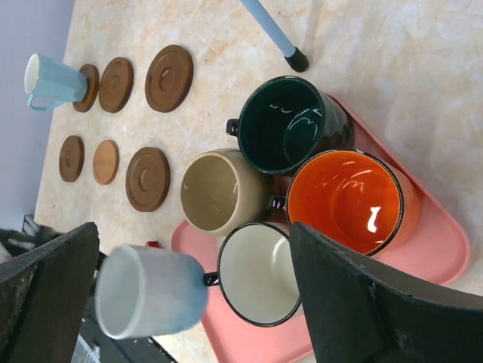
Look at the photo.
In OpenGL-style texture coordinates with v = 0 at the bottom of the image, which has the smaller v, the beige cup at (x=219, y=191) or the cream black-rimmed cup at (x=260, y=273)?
the cream black-rimmed cup
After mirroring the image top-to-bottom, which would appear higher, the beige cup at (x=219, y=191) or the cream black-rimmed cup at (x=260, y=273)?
the cream black-rimmed cup
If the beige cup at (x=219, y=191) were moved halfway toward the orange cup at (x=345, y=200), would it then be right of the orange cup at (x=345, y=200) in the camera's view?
no
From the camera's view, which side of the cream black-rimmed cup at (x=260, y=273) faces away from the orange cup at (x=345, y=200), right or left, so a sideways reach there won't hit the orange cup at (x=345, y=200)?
left
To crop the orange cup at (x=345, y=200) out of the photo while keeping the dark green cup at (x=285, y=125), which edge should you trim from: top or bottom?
bottom
